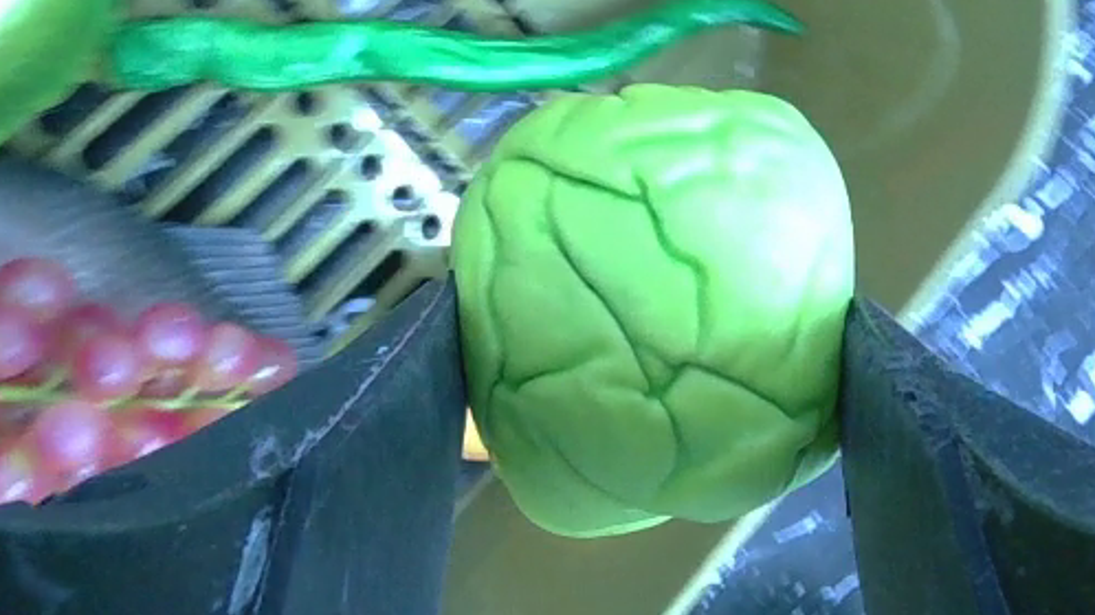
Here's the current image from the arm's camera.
grip width for the pale green toy cabbage ... 5.3 cm
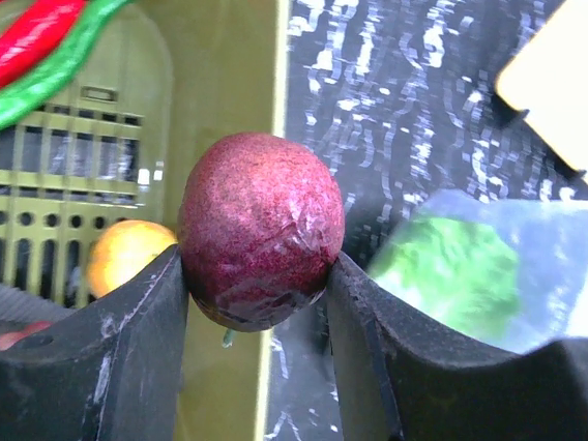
grip width for the dark red round fruit at x=261, y=215 ... 4.6 cm
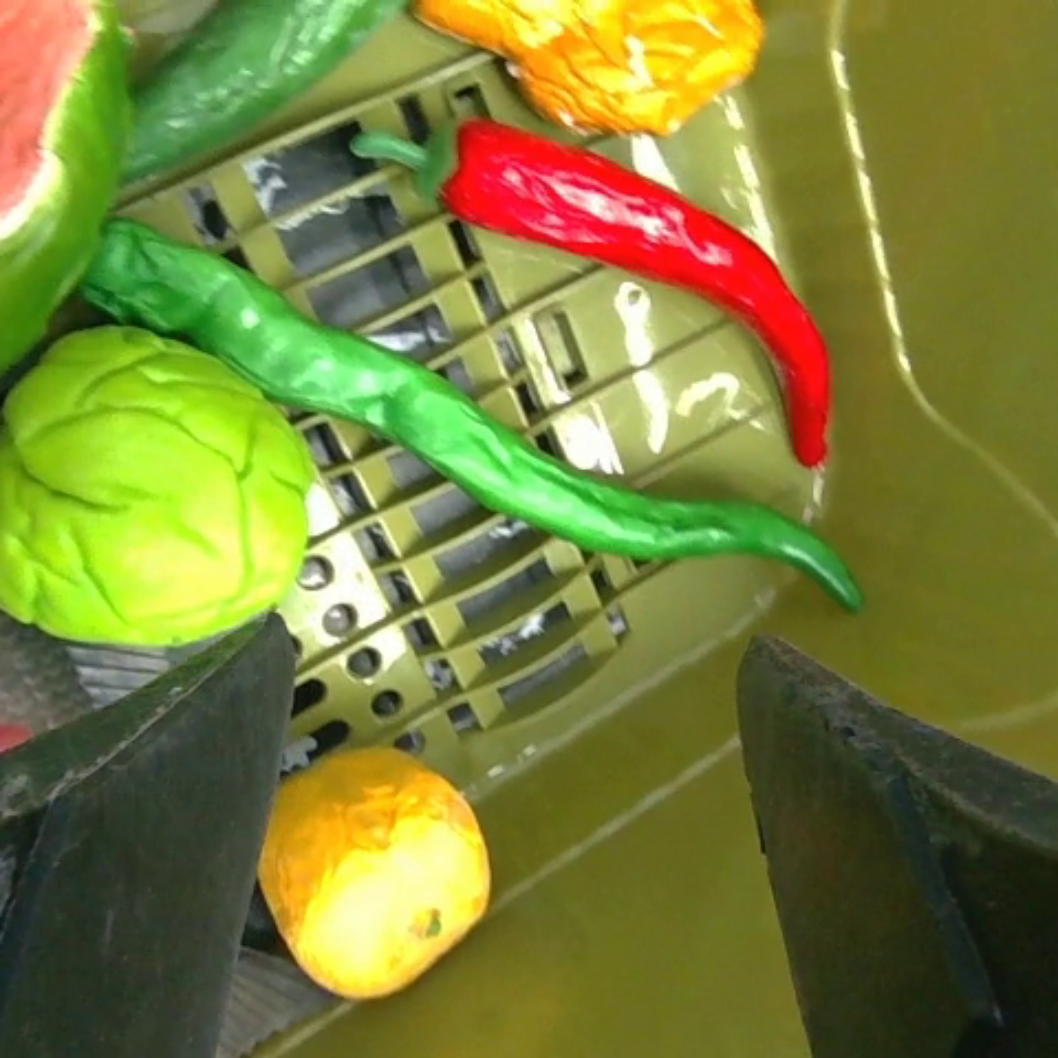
grip width for the orange at x=371, y=860 ... 5.4 cm
